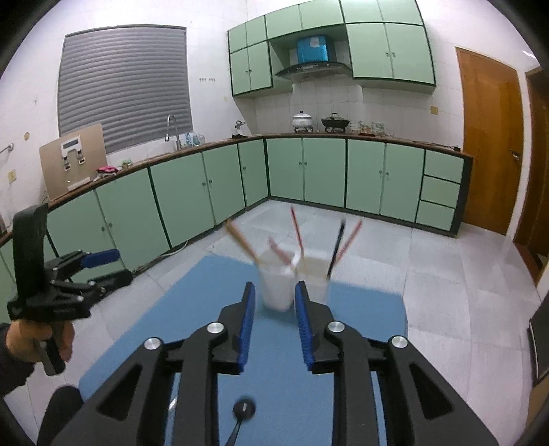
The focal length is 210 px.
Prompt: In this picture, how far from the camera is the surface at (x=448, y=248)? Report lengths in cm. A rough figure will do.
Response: The surface at (x=448, y=248) sits about 134 cm away.

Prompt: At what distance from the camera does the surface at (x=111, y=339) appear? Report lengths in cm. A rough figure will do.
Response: Estimated at 84 cm.

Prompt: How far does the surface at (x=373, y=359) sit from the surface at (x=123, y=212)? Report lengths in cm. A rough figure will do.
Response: My estimate is 156 cm.

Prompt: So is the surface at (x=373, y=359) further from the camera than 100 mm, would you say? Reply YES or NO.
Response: NO

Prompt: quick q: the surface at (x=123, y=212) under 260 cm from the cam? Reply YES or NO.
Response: YES

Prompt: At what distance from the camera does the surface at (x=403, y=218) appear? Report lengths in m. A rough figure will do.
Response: I'd estimate 1.71 m.

